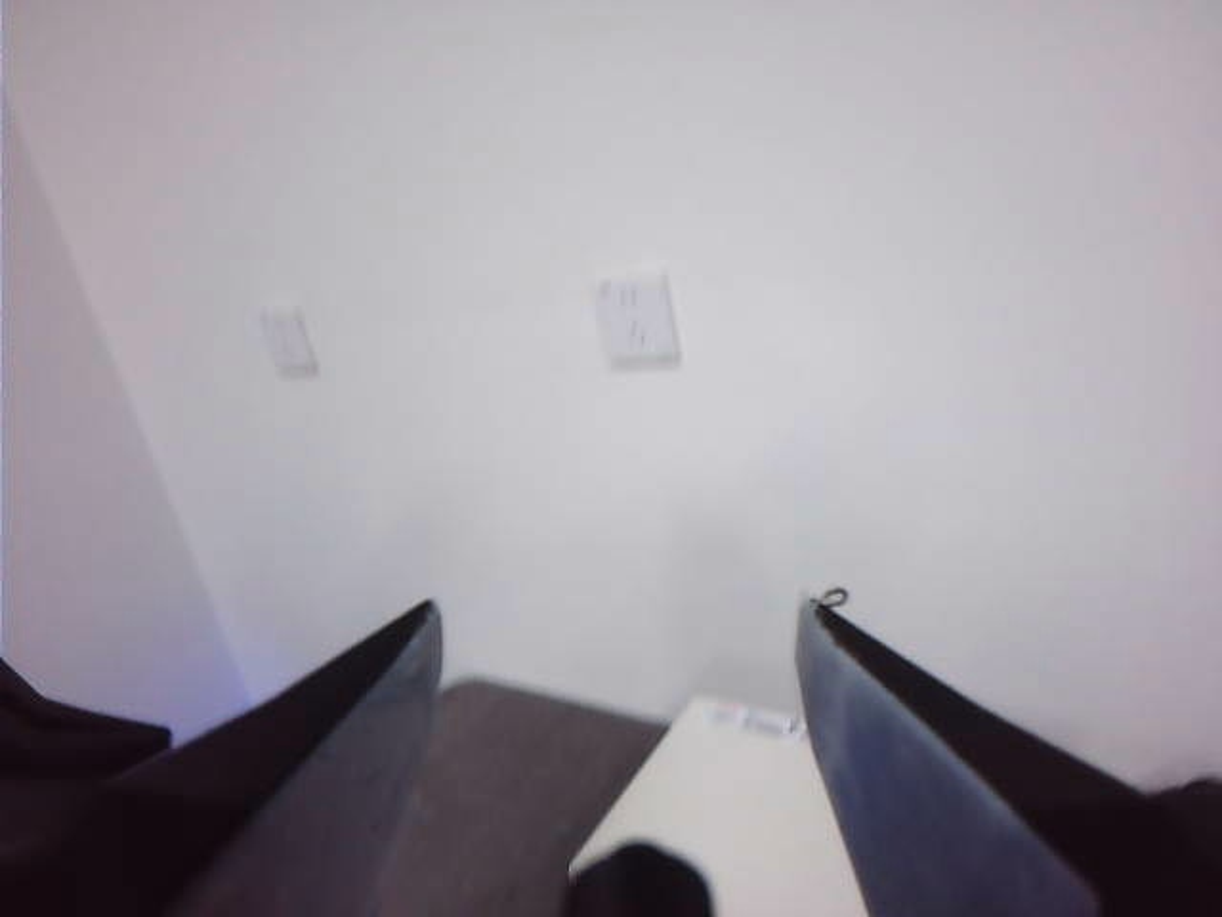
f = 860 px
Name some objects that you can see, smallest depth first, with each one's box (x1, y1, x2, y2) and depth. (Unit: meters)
- white wall outlet: [596, 273, 680, 367]; 0.856 m
- white light switch: [262, 309, 319, 378]; 1.150 m

